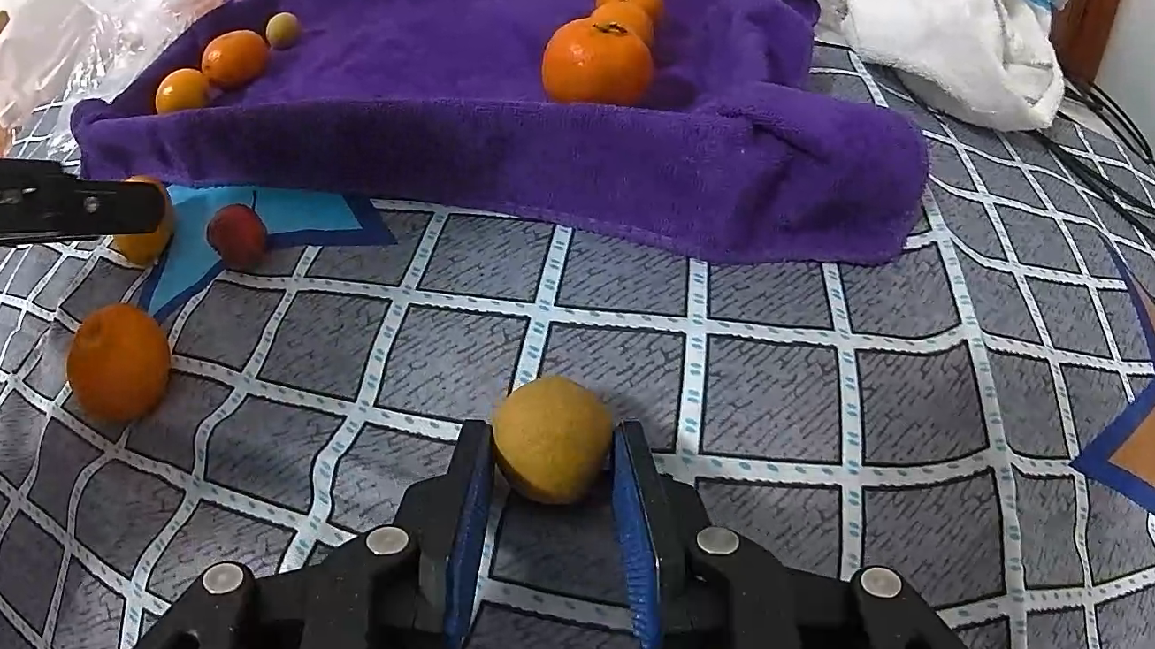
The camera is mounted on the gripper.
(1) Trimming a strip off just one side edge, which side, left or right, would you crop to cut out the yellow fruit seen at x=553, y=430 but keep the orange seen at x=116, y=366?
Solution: Right
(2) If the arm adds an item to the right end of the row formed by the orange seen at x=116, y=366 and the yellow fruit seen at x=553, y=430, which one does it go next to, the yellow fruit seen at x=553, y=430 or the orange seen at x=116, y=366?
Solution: The yellow fruit
